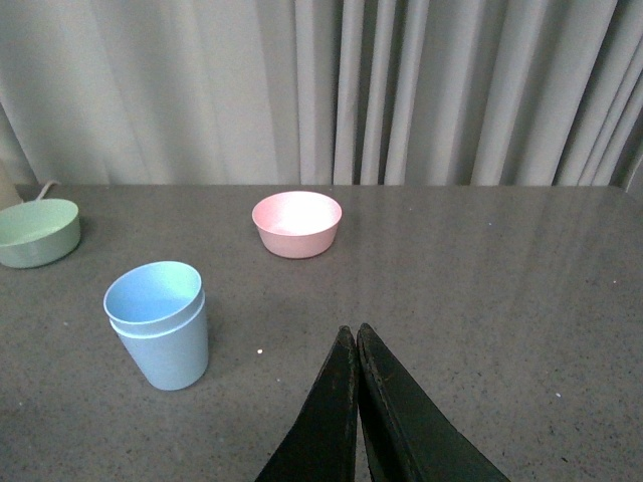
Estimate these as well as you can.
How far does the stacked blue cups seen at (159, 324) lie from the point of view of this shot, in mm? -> around 298 mm
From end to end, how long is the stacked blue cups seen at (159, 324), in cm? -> around 11.4 cm
